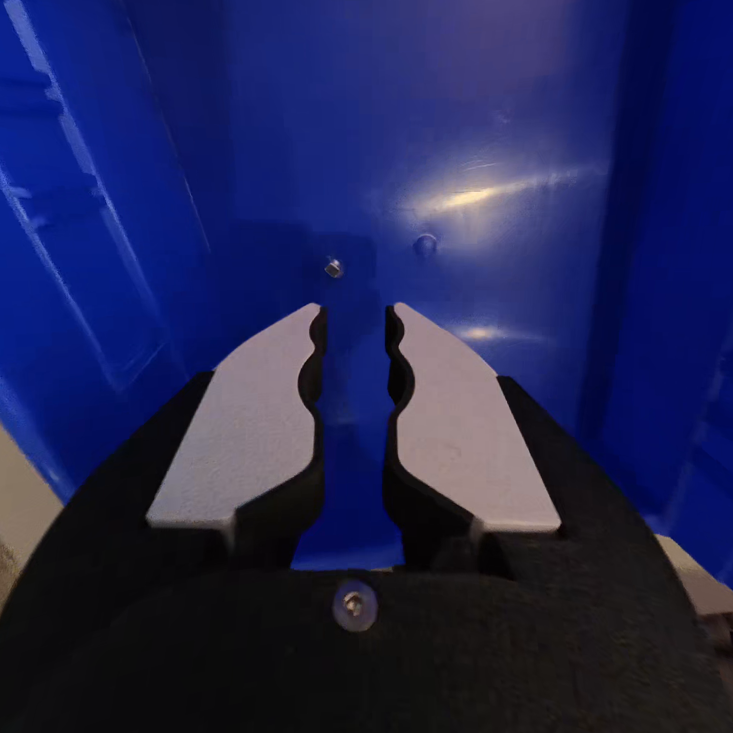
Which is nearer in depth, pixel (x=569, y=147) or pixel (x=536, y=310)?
Pixel (x=569, y=147)
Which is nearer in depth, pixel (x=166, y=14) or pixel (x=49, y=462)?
Pixel (x=49, y=462)
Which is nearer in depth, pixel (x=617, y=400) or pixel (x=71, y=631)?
Pixel (x=71, y=631)
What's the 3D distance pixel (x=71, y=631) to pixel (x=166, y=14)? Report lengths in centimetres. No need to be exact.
17 cm
